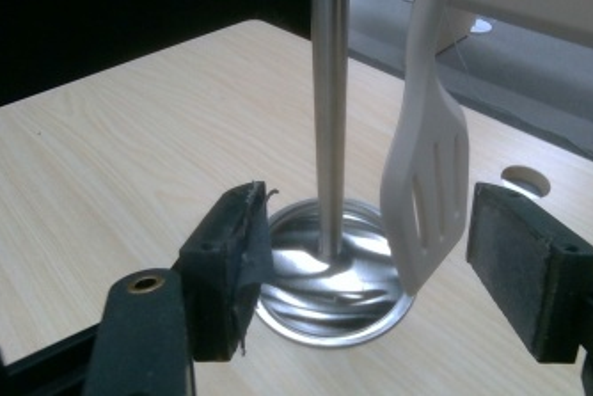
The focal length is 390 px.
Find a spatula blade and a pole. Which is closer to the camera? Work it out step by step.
Spatula blade: at (428, 166), depth ~ 18.2 cm
Pole: at (331, 103), depth ~ 21.6 cm
Compare the depths: 18.2 < 21.6
Closer to the camera: spatula blade
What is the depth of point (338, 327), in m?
0.287
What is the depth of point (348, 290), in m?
0.307
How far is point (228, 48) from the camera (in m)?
0.622
